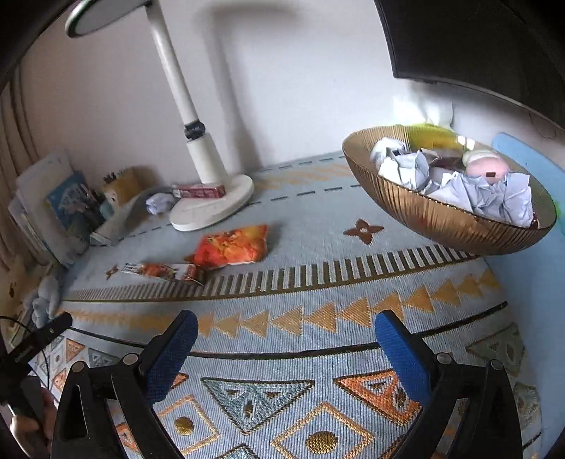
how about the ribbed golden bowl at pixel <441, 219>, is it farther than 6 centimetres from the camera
Yes.
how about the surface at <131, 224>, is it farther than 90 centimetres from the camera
No.
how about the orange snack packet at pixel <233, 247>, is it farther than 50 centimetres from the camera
No.
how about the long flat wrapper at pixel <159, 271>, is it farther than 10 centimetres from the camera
Yes.
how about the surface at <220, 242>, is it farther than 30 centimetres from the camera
No.
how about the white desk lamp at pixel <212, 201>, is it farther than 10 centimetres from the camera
Yes.
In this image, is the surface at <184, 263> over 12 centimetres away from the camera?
Yes.
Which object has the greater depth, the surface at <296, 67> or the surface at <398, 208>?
The surface at <296, 67>.
